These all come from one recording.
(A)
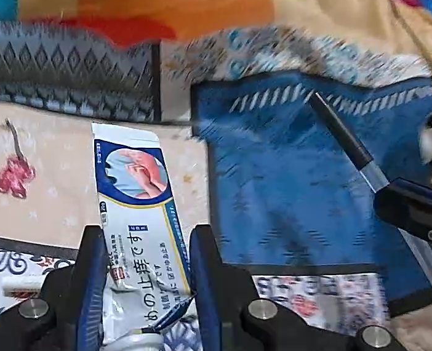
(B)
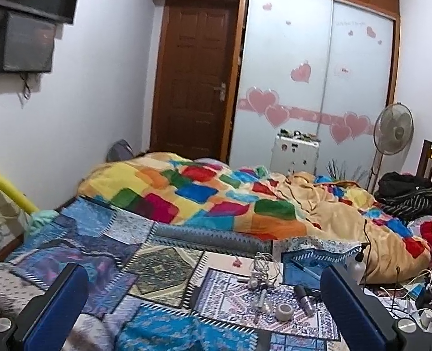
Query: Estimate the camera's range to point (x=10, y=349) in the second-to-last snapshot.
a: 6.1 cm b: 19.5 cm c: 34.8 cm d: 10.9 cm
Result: a
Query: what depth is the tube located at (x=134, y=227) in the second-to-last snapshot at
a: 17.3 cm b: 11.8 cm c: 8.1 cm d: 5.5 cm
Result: b
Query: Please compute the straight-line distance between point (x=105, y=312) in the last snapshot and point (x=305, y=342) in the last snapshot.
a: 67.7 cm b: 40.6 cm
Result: b
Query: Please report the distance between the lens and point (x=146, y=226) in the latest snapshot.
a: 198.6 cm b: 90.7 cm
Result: b
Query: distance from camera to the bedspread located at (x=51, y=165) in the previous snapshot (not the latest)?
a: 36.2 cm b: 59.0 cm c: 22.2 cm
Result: c
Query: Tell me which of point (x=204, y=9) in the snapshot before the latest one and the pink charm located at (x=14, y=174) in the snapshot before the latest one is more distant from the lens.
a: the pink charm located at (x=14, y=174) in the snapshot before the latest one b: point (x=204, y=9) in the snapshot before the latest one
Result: b
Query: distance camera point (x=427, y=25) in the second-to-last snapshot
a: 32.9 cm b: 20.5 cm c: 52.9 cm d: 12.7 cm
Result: c
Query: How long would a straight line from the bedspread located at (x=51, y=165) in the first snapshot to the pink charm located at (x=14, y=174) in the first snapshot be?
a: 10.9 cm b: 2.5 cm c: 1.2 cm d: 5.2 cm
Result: b
